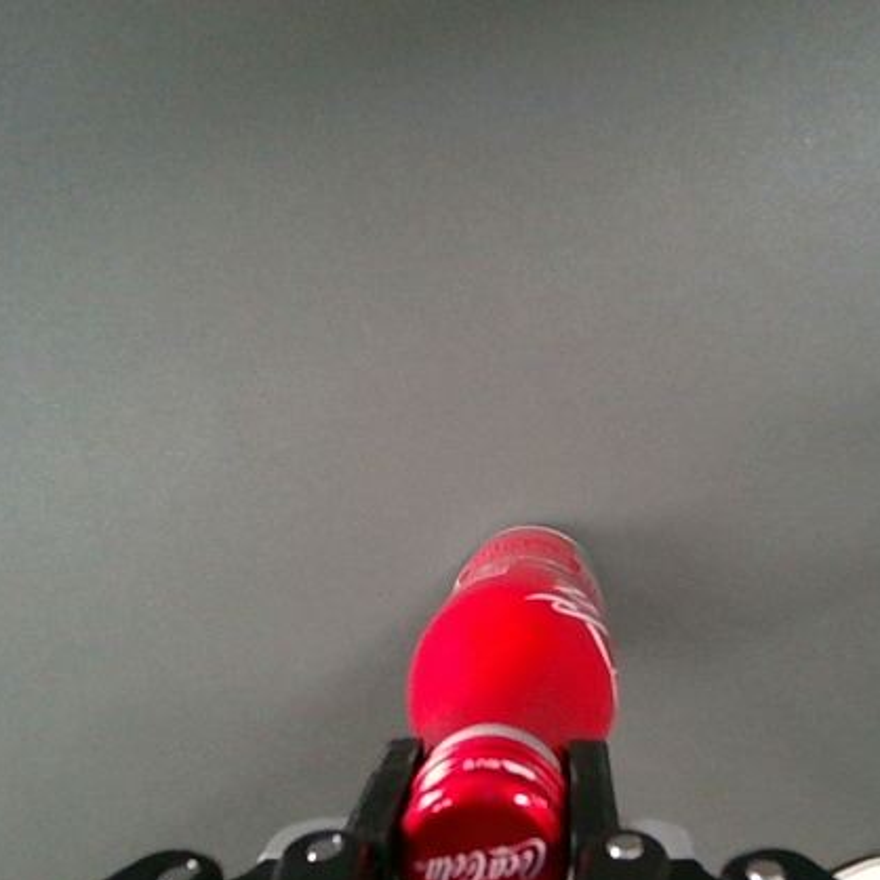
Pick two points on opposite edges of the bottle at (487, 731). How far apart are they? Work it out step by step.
Real span ≈ 3.9 cm
Edge pixels: (411, 728), (602, 736)
Span in pixels = sqrt((602 - 411)^2 + (736 - 728)^2) = 191 px
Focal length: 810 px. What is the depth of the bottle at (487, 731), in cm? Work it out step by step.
Depth = focal length * real span / span in pixels = 810 * 3.9 / 191 = 16.5 cm
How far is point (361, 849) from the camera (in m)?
0.11
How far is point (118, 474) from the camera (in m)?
0.30
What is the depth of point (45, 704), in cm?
30.8
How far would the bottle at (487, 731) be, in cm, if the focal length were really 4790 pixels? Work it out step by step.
Depth = focal length * real span / span in pixels = 4790 * 3.9 / 191 = 97.8 cm
